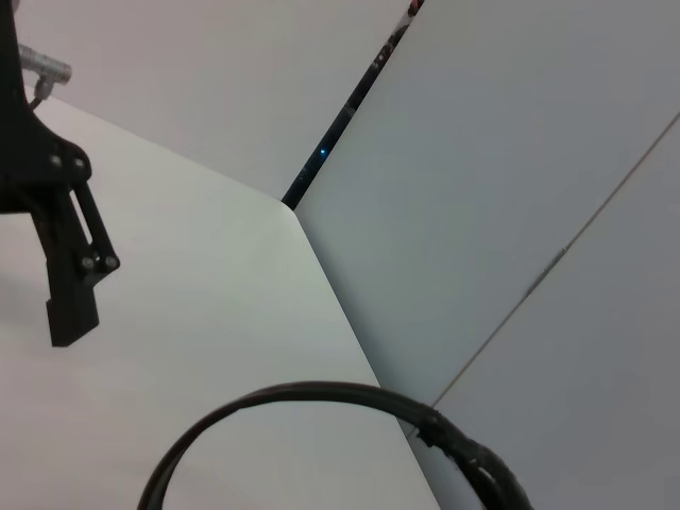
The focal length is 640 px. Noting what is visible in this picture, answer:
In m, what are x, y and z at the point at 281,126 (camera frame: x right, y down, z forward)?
(-0.080, -0.157, 0.779)

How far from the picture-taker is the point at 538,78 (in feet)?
1.872

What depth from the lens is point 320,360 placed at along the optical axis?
56.4cm

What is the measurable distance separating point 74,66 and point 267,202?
26.1 centimetres

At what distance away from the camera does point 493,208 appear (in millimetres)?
565

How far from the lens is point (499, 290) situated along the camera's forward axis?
1.741 ft

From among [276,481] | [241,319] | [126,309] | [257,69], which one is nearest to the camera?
[276,481]

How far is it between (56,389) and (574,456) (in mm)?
328

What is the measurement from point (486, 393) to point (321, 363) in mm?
142

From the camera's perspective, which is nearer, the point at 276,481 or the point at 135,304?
the point at 276,481

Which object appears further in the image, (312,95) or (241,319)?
(312,95)

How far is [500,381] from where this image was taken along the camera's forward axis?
501mm

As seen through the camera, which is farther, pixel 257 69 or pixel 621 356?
pixel 257 69

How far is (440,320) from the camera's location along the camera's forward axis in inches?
22.62

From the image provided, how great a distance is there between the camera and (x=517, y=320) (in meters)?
0.507

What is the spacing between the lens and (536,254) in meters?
0.512

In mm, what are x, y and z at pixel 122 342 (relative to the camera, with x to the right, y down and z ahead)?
(-149, 57, 429)

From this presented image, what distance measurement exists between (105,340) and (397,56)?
1.658 ft

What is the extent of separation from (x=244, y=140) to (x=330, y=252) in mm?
171

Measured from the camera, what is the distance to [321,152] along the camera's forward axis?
847 mm

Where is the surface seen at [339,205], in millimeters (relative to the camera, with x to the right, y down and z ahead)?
(-9, -62, 776)

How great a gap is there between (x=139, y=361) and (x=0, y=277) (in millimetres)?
101

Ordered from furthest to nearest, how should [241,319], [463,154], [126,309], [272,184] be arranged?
[272,184] > [463,154] > [241,319] > [126,309]
